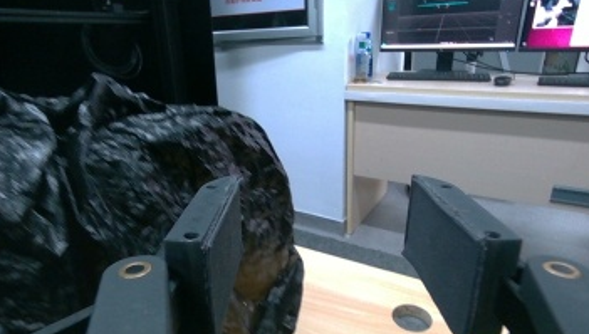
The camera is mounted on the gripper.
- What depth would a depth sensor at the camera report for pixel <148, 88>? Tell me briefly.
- The camera is separated from pixel <148, 88> by 166 cm.
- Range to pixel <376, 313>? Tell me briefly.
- The camera's distance to pixel <376, 313> comes out to 47 cm.
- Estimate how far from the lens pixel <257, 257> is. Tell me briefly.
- Pixel <257, 257> appears at a camera distance of 22 cm.
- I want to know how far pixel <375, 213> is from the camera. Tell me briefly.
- In camera coordinates, pixel <375, 213> has a depth of 197 cm.
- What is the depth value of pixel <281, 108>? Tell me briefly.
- The scene depth at pixel <281, 108> is 175 cm.
